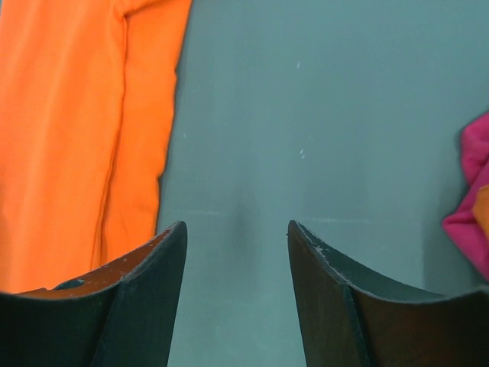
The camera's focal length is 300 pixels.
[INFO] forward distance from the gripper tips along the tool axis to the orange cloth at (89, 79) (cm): 17.7
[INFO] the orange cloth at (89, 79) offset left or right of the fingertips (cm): left: 14.3
